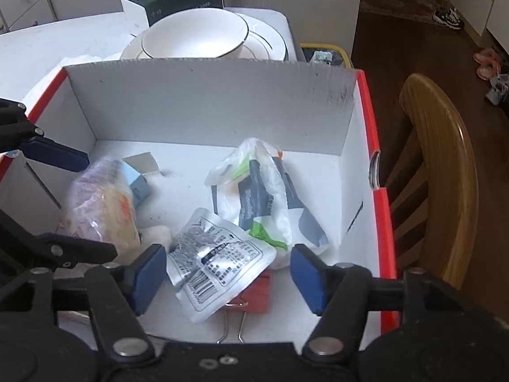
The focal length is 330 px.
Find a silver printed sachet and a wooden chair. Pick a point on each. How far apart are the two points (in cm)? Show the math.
Silver printed sachet: at (219, 262), depth: about 21.0 cm
Wooden chair: at (442, 181), depth: about 30.4 cm
Gap across the image: about 23.9 cm
Depth gap = 30.4 - 21.0 = 9.4 cm
Distance = sqrt(gap across the image^2 + depth gap^2) = sqrt(23.9^2 + 9.4^2) = 25.7 cm
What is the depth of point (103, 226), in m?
0.21
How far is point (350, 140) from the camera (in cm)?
27.8
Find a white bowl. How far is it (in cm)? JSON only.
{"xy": [197, 34], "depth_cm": 35.9}
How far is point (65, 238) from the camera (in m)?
0.17
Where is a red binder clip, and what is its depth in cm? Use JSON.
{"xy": [259, 293], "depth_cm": 23.3}
